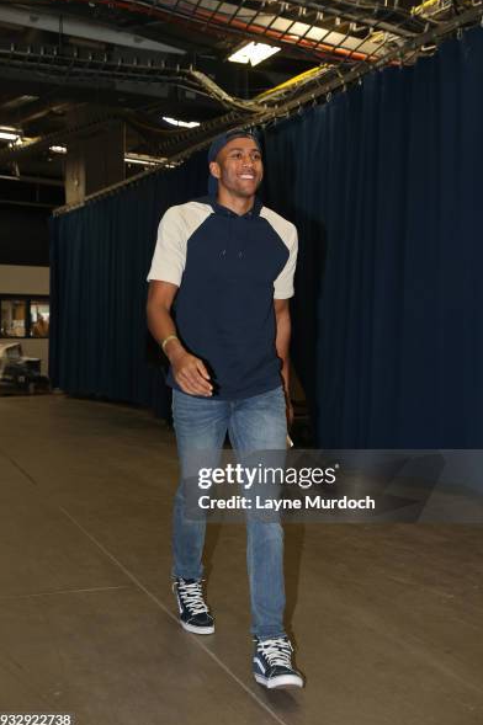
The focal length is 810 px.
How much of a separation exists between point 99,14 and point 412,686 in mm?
5450

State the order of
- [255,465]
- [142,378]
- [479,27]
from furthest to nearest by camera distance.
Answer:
[142,378]
[479,27]
[255,465]

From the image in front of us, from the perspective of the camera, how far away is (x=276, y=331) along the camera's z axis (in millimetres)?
2119

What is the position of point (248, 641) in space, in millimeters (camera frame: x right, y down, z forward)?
(18, 726, 2113)

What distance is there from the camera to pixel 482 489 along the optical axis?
369cm

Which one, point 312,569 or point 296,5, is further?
point 296,5

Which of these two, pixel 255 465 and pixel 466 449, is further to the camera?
pixel 466 449

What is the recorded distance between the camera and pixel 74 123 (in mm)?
9665

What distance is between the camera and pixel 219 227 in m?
1.96

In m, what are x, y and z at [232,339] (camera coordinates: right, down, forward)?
(-0.02, -0.06, 1.92)

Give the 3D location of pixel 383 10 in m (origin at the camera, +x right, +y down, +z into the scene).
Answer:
(0.71, -1.75, 4.04)

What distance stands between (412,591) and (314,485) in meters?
1.76

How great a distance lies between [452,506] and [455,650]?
1733 millimetres

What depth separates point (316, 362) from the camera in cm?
479

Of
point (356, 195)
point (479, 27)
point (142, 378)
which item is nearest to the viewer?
point (479, 27)

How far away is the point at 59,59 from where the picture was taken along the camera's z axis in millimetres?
5476

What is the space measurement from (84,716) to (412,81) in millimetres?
3436

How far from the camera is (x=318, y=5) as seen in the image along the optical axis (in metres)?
4.12

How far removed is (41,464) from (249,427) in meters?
3.08

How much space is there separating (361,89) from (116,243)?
4201 millimetres

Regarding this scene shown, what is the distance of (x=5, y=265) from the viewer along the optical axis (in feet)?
48.2

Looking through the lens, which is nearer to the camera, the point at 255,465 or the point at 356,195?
the point at 255,465

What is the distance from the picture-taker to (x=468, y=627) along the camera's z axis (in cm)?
224
